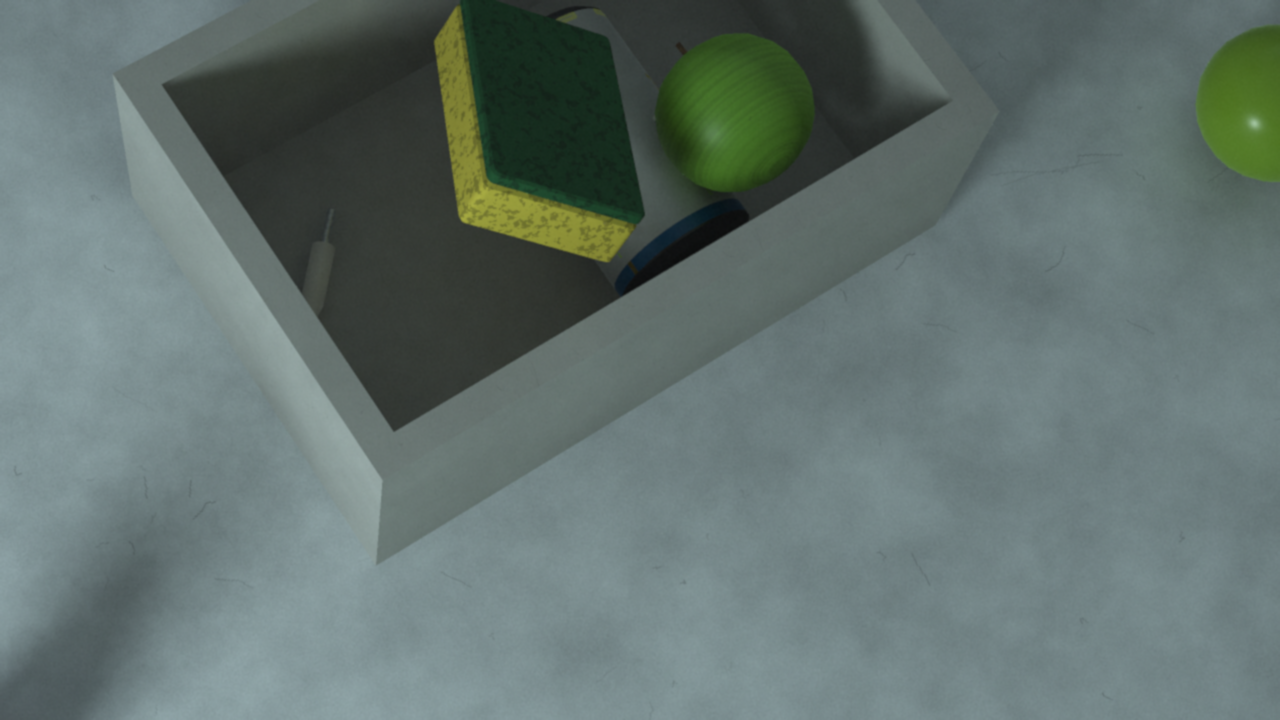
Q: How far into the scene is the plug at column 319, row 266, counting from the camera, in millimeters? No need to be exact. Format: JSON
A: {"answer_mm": 1134}
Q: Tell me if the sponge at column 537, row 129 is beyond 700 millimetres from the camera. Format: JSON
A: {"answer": true}
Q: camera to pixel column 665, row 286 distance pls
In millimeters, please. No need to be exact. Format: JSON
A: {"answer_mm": 1033}
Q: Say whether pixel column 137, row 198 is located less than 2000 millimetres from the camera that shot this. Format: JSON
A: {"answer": true}
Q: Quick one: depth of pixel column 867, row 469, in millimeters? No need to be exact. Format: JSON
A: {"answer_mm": 1144}
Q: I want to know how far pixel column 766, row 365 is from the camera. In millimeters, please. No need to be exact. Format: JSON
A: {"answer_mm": 1156}
